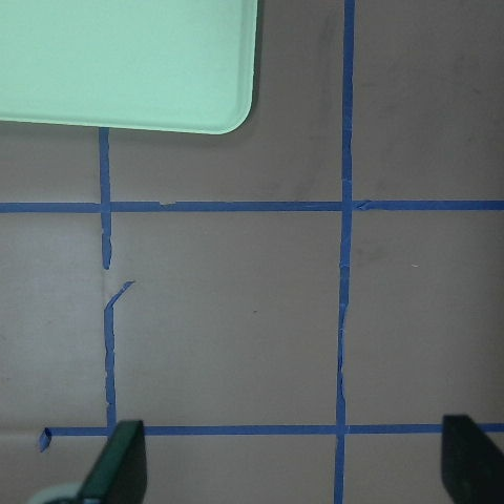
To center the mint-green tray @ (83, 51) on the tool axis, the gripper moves 7 inches left and 9 inches up.
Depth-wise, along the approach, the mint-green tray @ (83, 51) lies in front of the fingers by 13 inches.
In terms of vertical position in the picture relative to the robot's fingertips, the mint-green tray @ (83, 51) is further up.
